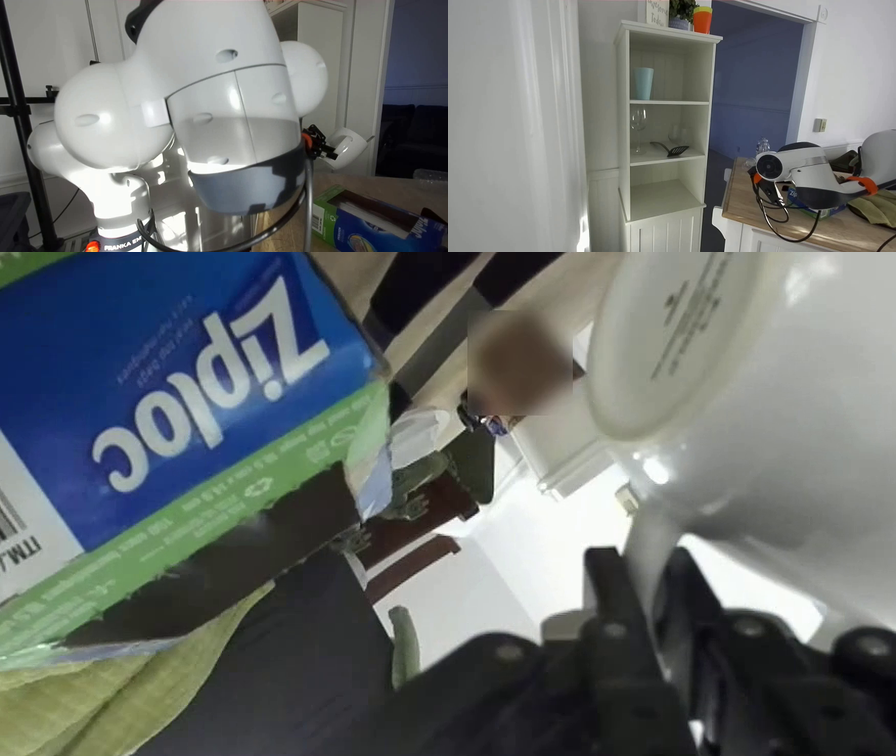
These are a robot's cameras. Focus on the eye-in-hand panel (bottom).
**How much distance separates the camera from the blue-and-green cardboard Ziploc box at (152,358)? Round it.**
18 centimeters

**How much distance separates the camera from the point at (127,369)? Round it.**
18 centimeters

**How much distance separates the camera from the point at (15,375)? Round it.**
17 centimeters

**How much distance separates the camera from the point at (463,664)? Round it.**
12 centimeters

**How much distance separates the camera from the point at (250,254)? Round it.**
18 centimeters

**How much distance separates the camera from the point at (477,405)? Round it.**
64 centimeters

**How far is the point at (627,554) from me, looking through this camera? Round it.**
16 centimeters

